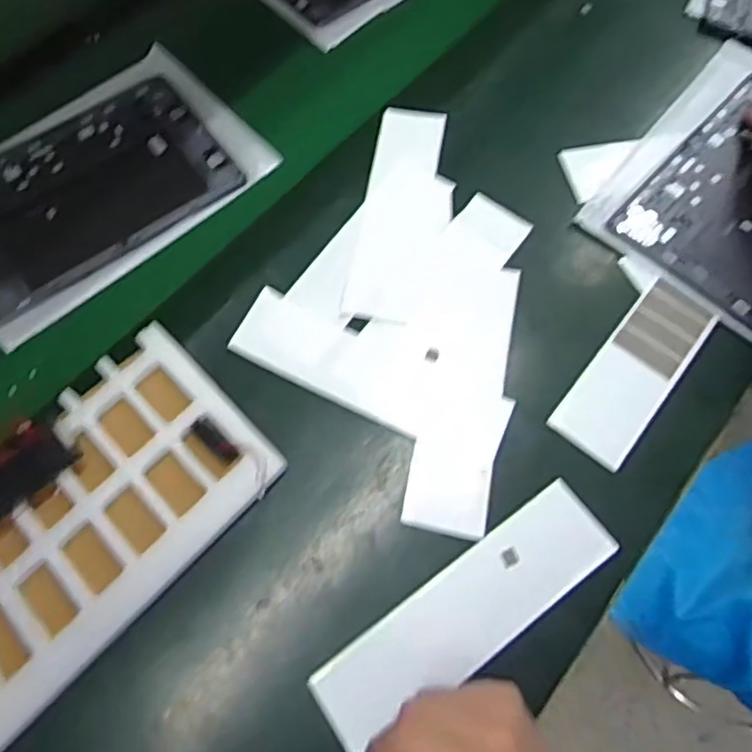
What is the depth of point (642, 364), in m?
0.498
